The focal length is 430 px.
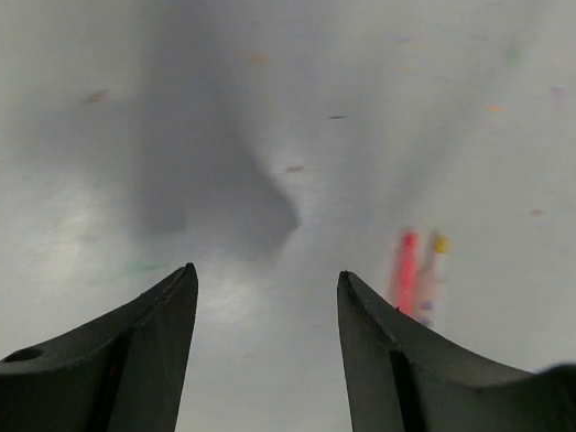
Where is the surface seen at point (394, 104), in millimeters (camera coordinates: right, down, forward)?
(43, -45, 175)

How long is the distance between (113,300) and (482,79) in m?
0.177

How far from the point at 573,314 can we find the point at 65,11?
0.286 meters

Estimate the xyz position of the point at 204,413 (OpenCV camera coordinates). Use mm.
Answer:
(-40, 94, 201)

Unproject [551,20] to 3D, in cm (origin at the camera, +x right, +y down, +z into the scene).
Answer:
(10.9, -8.1, 18.0)

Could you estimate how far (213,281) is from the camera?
0.590ft

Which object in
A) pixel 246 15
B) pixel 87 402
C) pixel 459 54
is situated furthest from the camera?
pixel 459 54

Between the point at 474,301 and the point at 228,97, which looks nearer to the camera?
the point at 228,97

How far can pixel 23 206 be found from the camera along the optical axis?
151 mm

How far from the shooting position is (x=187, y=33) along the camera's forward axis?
147 mm

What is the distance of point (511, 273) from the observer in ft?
0.728

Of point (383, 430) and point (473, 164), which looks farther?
point (473, 164)

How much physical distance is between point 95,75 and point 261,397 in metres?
0.158

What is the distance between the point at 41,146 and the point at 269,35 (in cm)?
8.8

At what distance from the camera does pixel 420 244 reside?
200 mm

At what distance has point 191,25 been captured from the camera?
14.7 cm

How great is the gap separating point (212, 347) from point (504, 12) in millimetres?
186

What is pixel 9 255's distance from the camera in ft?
0.510

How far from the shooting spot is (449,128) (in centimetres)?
18.5

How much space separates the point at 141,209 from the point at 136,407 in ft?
0.290

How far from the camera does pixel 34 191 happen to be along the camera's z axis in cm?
15.1

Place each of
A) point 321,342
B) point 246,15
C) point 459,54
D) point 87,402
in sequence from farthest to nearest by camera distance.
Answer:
1. point 321,342
2. point 459,54
3. point 246,15
4. point 87,402
